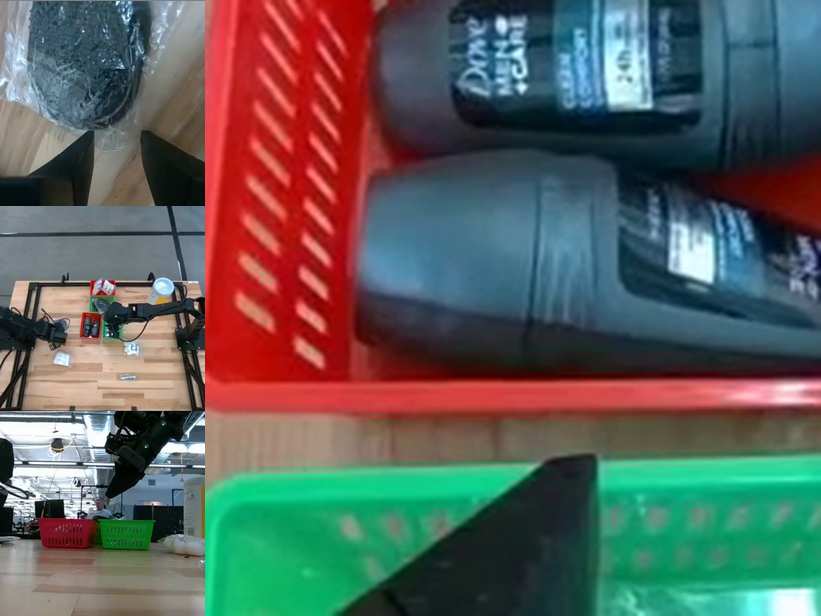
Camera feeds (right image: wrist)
The red tray located at x=277, y=205 lies at roughly 20.3 centimetres from the camera.
A straight line from the red tray located at x=277, y=205 to the spot at x=220, y=448 would be 5.3 centimetres long.
From the viewpoint of this photo, the spot at x=298, y=140 is 21.2 centimetres away.
In this photo, of the spot at x=348, y=45 and the spot at x=528, y=235, the one closer to the camera is the spot at x=528, y=235.
